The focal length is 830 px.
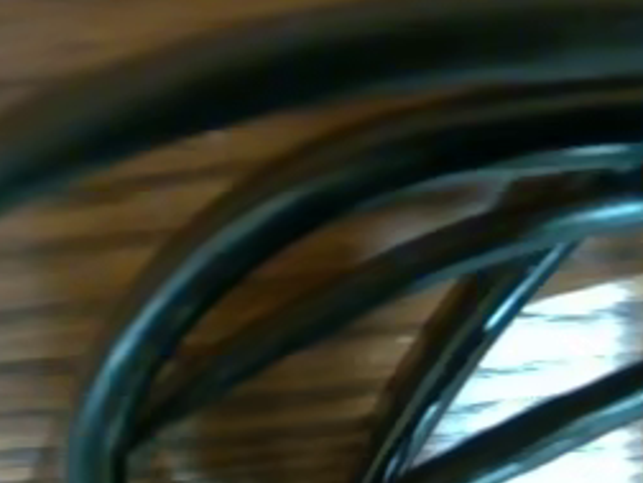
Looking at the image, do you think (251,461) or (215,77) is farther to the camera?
(251,461)

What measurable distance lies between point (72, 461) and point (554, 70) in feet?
0.176

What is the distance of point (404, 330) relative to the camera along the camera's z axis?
0.245 ft

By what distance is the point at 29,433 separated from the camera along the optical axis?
8.1cm

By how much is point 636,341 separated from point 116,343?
4.7 centimetres

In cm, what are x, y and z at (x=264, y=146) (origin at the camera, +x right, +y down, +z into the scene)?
(-0.4, -0.7, 6.8)

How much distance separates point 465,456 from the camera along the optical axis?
0.076 m

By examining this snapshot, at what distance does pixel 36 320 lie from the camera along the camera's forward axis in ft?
0.247

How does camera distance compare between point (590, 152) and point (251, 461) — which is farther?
point (251, 461)

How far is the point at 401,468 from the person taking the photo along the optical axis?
7.9 cm

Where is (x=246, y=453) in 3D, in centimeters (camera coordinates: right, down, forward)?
(-0.7, 2.1, 8.1)

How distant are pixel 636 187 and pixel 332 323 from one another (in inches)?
1.08

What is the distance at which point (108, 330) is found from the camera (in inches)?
2.87

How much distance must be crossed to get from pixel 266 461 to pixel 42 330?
2.4 centimetres

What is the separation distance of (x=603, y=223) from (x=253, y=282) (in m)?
0.030

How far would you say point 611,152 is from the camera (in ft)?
0.199

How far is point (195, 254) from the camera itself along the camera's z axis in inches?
2.69

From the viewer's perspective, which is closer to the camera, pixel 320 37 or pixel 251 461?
pixel 320 37

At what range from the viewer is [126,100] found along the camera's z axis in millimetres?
62

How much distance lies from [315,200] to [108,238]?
0.74 inches

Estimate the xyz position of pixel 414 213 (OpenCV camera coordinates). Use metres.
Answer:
(0.008, -0.002, 0.070)
